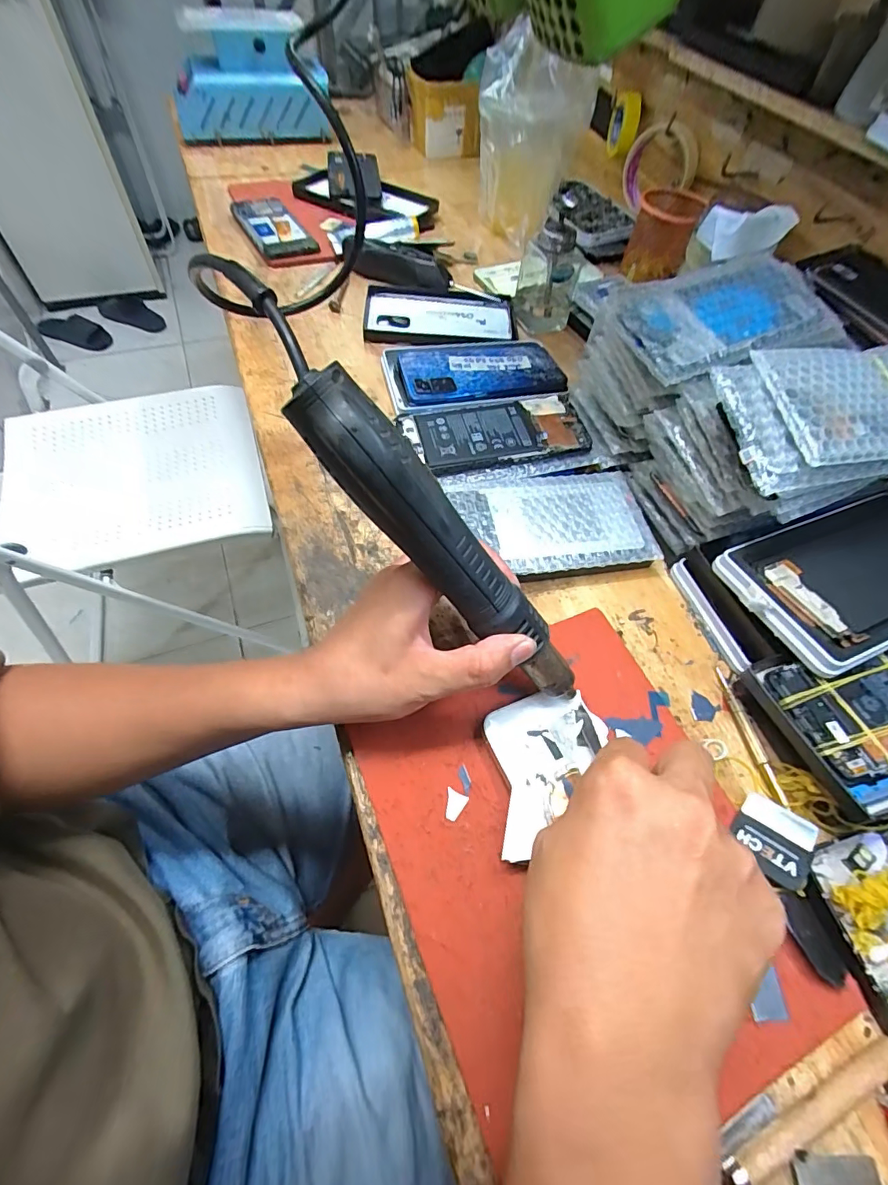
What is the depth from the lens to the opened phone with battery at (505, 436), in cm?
42.1
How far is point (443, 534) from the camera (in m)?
0.231
